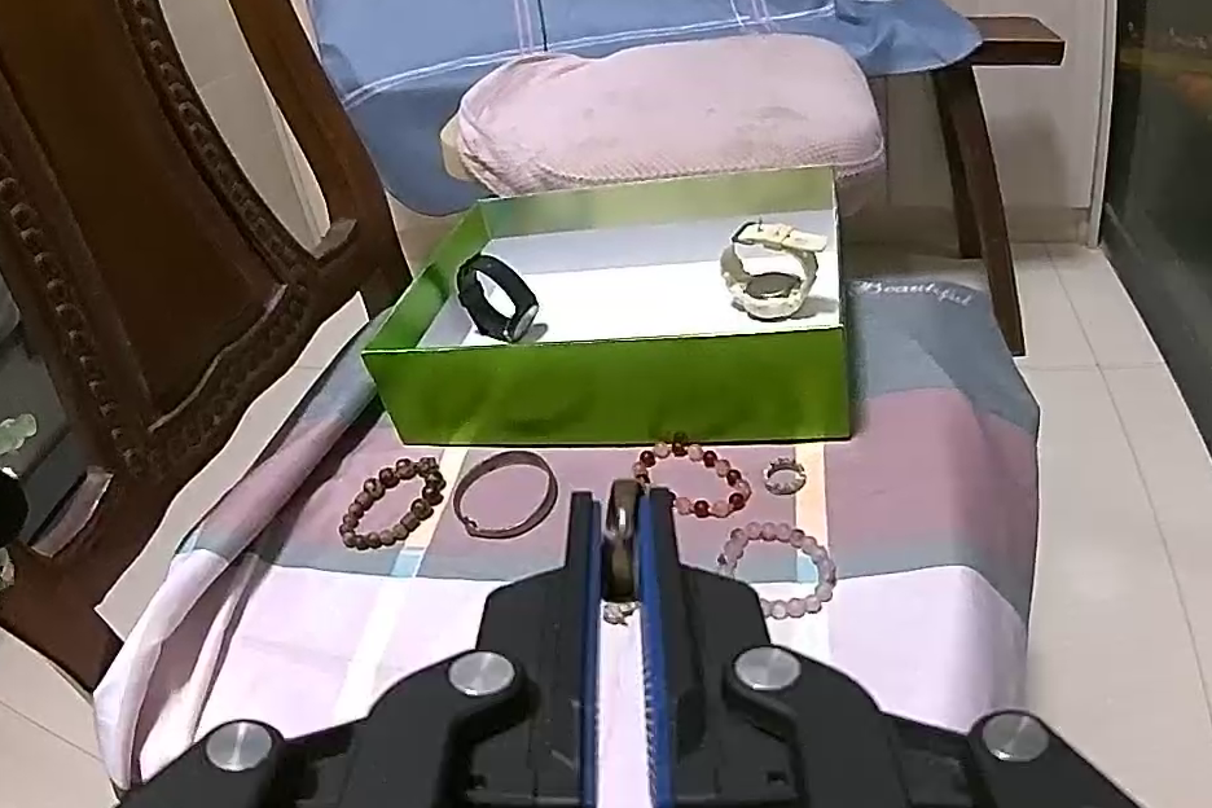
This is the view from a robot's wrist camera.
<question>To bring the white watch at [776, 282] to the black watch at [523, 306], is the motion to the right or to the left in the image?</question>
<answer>Left.</answer>
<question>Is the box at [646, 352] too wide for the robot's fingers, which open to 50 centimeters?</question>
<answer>Nope.</answer>
